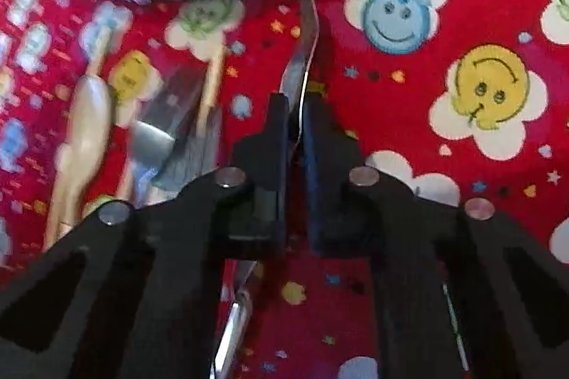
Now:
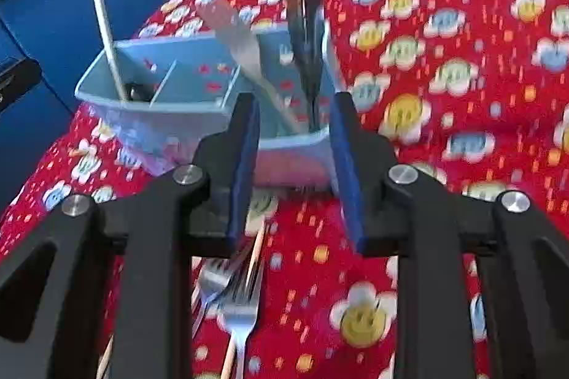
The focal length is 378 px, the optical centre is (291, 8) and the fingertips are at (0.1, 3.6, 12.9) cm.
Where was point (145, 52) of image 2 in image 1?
out of view
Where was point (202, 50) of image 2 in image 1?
out of view
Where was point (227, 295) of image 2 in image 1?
[172, 168]
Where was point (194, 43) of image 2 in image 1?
out of view
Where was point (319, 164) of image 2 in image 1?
out of view
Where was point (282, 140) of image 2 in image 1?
out of view
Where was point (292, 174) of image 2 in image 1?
out of view
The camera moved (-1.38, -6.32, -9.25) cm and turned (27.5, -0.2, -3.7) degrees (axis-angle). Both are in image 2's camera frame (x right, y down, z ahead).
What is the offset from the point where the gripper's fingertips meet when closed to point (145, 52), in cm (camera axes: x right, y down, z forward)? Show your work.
Match in image 1: out of view, so can't triangulate
Depth ≈ 27.9 cm
Right of the camera ≈ -11.5 cm
Down from the camera ≈ 3.4 cm
From the fingertips = (right, down, depth) − fingertips = (-11.5, 3.4, 27.9) − (0.1, 3.6, 12.9) = (-11.6, -0.2, 15.0) cm
Between the fingers? no
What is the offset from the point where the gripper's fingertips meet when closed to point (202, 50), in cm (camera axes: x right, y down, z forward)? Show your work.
Match in image 1: out of view, so can't triangulate
Depth ≈ 26.0 cm
Right of the camera ≈ -6.3 cm
Down from the camera ≈ 2.9 cm
From the fingertips = (right, down, depth) − fingertips = (-6.3, 2.9, 26.0) − (0.1, 3.6, 12.9) = (-6.4, -0.7, 13.1) cm
Between the fingers? no
